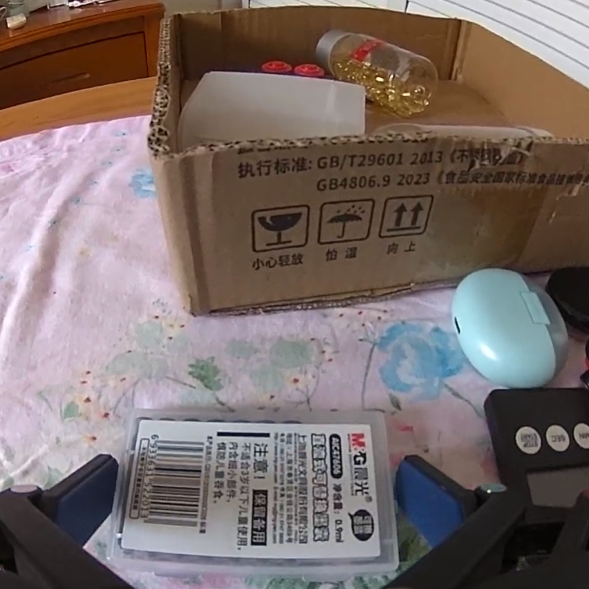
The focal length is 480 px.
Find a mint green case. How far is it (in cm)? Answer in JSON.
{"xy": [506, 328], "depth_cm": 16.6}
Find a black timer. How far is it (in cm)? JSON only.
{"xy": [551, 463], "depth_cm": 14.4}
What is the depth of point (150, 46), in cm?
89.0
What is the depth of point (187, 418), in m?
0.15
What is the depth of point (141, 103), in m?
0.33
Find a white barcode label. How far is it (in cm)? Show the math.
Location: (255, 495)
Edges: (128, 487), (375, 493)
Apparent size = sqrt((375 - 128)^2 + (493 - 487)^2) = 247 px
Physical size ≈ 7.3 cm
Depth = focal length * physical size / apparent size = 480 * 7.3 / 247 = 14.2 cm
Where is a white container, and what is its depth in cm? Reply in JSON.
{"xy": [271, 109], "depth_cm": 19.3}
